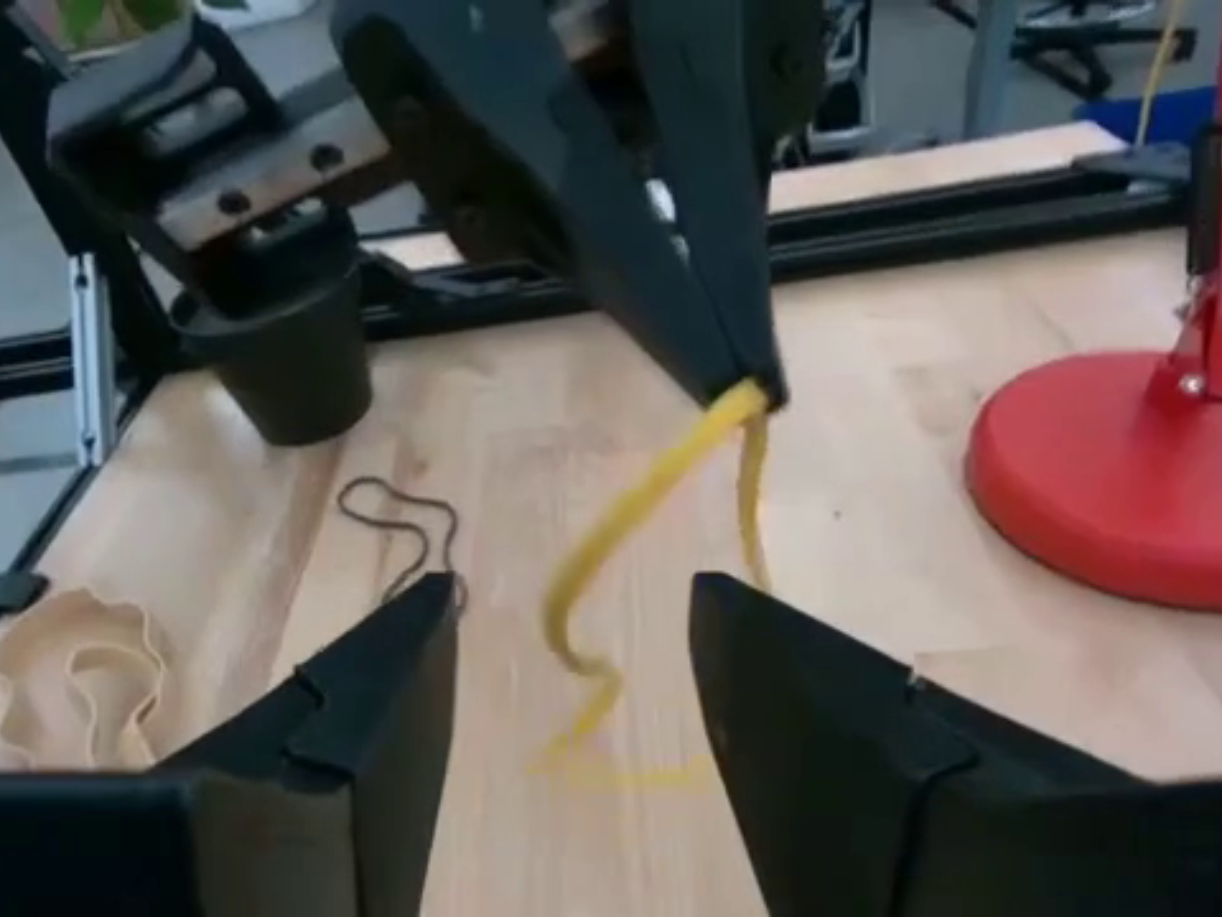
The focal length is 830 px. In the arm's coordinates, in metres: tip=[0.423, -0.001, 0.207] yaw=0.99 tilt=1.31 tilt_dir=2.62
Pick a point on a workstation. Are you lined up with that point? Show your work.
Workstation: at (212, 564)
Spot straight below the gripper: below the picture
Error right in the picture: about -0.216 m
Error up in the picture: about 0.266 m
Picture right, in the arm's axes = (cos(yaw), sin(yaw)) = (cos(0.99), sin(0.99)) = (0.549, 0.836)
Picture up, in the arm's axes = (-sin(yaw), cos(yaw)) = (-0.836, 0.549)
Move = error right * picture right + error up * picture up = -0.216 * (0.549, 0.836) + 0.266 * (-0.836, 0.549) = (-0.341, -0.035) m
New position = tip + move = (0.423, -0.001) + (-0.341, -0.035) = (0.082, -0.036) m
Distance to move = sqrt((-0.341)^2 + (-0.035)^2) = 0.343 m
Lined up (within 0.02 m)? 0.343 >= 0.02, so no
